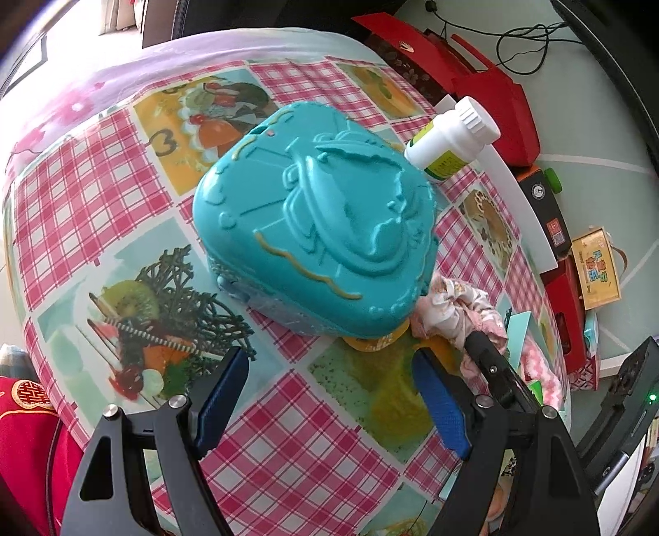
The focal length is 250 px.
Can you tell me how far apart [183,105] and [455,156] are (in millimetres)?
246

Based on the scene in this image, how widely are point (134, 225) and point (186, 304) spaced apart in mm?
60

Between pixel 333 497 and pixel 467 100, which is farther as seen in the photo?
pixel 467 100

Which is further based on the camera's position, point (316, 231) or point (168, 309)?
point (168, 309)

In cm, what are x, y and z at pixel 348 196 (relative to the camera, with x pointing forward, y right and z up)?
(7.3, 0.6, 2.6)

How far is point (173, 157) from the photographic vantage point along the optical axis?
0.13 meters

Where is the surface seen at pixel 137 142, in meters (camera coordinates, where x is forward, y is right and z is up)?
(0.121, -0.137, 0.101)

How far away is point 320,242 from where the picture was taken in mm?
68

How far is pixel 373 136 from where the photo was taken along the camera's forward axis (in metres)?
0.09

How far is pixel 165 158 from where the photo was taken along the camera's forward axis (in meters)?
0.13

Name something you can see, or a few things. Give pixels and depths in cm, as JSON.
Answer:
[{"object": "crumpled pink-and-cream fabric scrunchie", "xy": [457, 309], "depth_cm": 16.7}, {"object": "checked desk", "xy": [288, 454], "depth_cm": 12.0}]

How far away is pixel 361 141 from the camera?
0.274 ft

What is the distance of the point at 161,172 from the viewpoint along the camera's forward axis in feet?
0.42

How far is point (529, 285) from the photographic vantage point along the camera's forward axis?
12.27 inches

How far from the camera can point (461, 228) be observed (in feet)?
0.83

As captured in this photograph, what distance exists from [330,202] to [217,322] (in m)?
0.10

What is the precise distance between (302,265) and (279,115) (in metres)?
0.06
